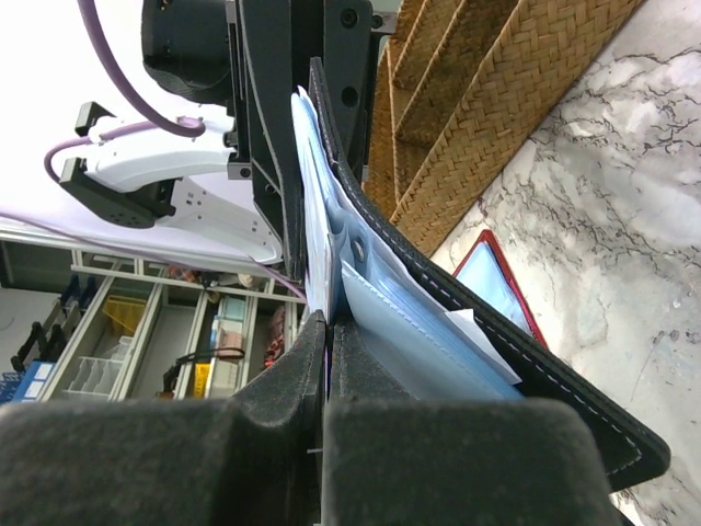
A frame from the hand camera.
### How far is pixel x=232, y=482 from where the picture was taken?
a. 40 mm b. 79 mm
a.

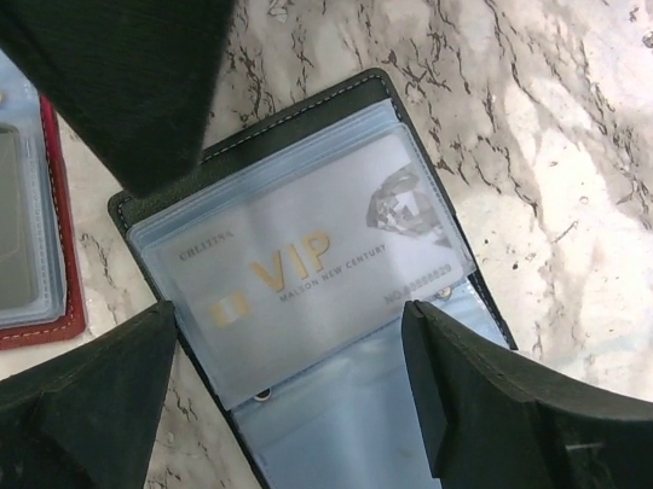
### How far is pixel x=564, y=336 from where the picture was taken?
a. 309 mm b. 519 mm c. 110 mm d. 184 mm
d.

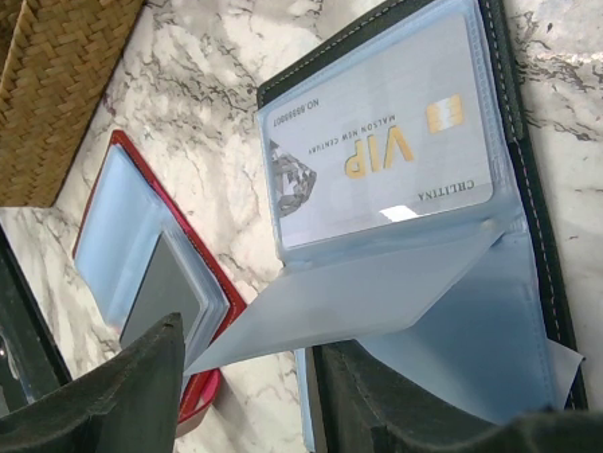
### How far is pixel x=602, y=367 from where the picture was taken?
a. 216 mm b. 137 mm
b.

